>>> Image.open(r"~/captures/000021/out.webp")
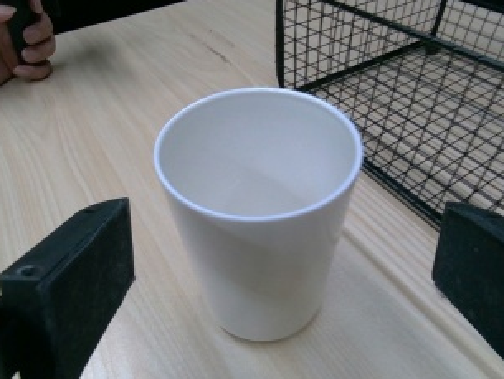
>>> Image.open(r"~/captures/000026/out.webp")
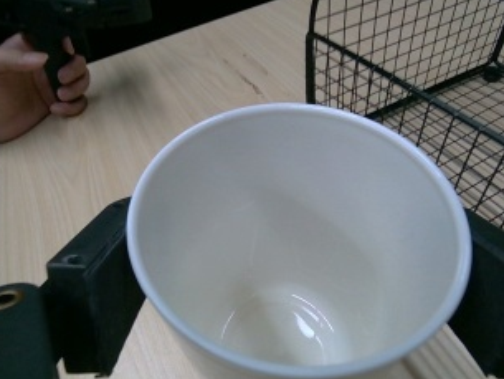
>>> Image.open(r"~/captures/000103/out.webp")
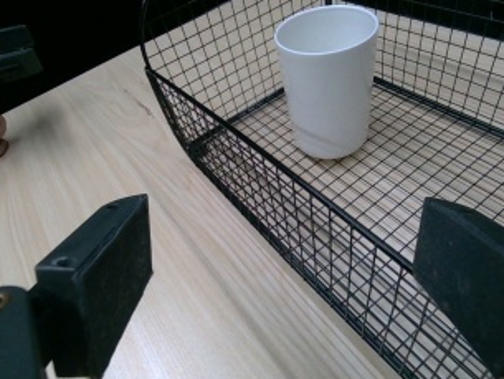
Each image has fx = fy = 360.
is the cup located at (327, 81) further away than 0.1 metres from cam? Yes.
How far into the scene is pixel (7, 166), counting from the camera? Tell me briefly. From the lens, pixel (7, 166) is about 0.421 metres away.
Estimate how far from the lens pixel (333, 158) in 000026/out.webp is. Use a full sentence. The distance between the lens and pixel (333, 158) in 000026/out.webp is 0.091 metres.
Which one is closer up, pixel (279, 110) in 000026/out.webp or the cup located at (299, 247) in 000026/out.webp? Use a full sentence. Pixel (279, 110) in 000026/out.webp and the cup located at (299, 247) in 000026/out.webp differ in depth, and the closer of them is pixel (279, 110) in 000026/out.webp.
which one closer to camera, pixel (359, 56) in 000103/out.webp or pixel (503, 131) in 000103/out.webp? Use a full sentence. Between pixel (359, 56) in 000103/out.webp and pixel (503, 131) in 000103/out.webp, the one that comes first in depth is pixel (359, 56) in 000103/out.webp.
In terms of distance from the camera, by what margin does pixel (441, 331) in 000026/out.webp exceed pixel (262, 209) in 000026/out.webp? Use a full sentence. The depth of pixel (441, 331) in 000026/out.webp exceeds that of pixel (262, 209) in 000026/out.webp by 0.087 metres.
